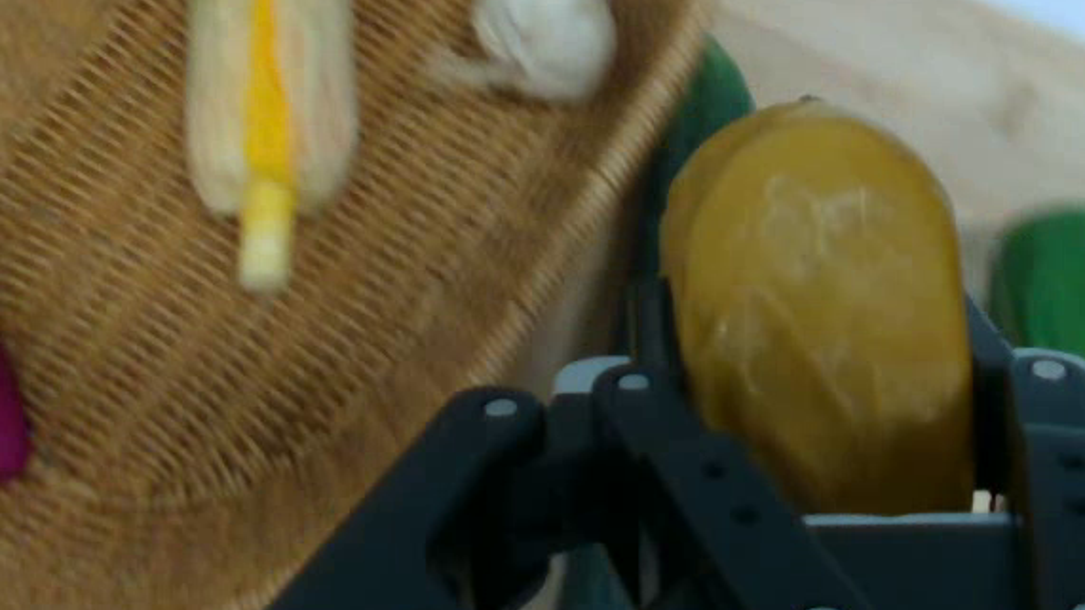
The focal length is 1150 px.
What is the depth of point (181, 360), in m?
0.397
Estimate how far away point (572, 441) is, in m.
0.145
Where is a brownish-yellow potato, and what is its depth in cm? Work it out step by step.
Location: (821, 303)
Opposite edges: (671, 314), (964, 300)
Apparent span = √((964 - 671)² + (314 - 300)²) = 293 px
Real span ≈ 4.1 cm
Distance = focal length · real span / apparent span = 1150 · 4.1 / 293 = 16.1 cm
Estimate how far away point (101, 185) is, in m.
0.418
